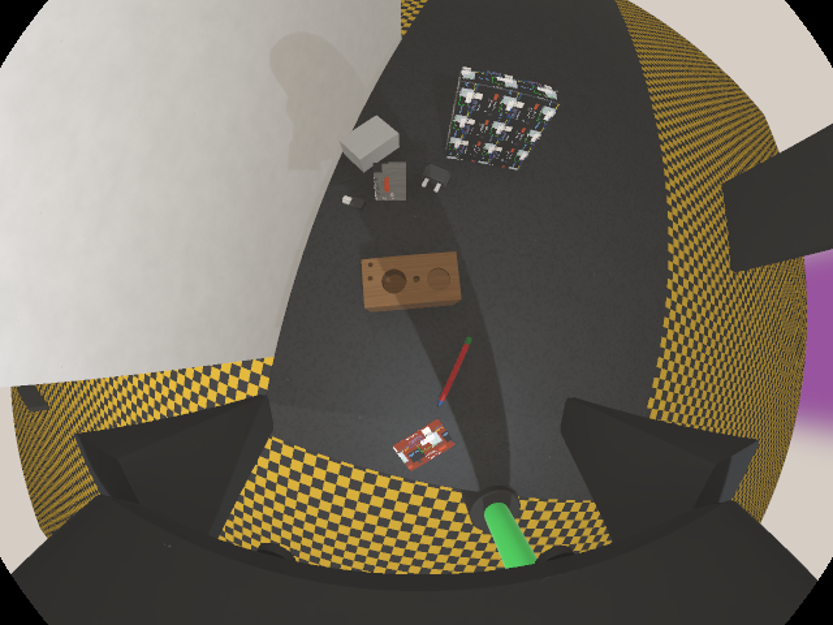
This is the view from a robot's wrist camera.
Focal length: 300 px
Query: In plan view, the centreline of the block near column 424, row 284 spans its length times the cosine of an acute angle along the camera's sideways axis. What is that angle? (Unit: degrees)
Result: 5
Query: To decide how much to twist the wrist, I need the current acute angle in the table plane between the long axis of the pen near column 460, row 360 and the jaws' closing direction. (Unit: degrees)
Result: 66
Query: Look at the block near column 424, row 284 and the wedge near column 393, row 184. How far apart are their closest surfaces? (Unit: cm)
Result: 11.6
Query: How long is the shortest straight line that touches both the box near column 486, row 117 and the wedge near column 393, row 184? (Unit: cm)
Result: 8.4
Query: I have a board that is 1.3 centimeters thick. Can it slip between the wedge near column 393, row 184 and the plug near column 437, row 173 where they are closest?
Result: Yes.
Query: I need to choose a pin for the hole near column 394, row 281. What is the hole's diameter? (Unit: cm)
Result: 3.3
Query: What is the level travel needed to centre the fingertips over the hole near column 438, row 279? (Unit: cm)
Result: 10.9
